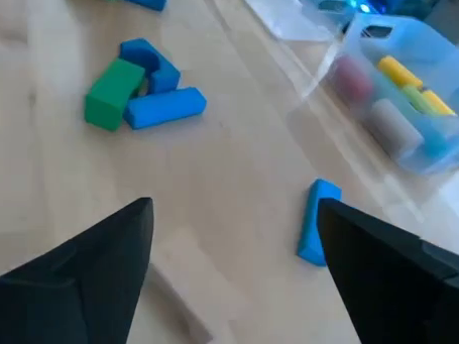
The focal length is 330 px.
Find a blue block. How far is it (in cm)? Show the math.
Position in the image: (138, 51)
Edges: (130, 40), (170, 90)
Apparent size = √((170 - 130)² + (90 - 40)²) = 64 px
Real size ≈ 6.4 cm
Distance from the camera = focal length × real size / apparent size = 330 × 6.4 / 64 = 33.0 cm
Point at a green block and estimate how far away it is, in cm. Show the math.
Position in the image: (116, 86)
Edges: (93, 83), (127, 101)
Apparent size = √((127 - 93)² + (101 - 83)²) = 38 px
Real size ≈ 3.1 cm
Distance from the camera = focal length × real size / apparent size = 330 × 3.1 / 38 = 26.9 cm
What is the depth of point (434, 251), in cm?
7.1
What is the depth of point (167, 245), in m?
0.230
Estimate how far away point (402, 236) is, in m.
0.078
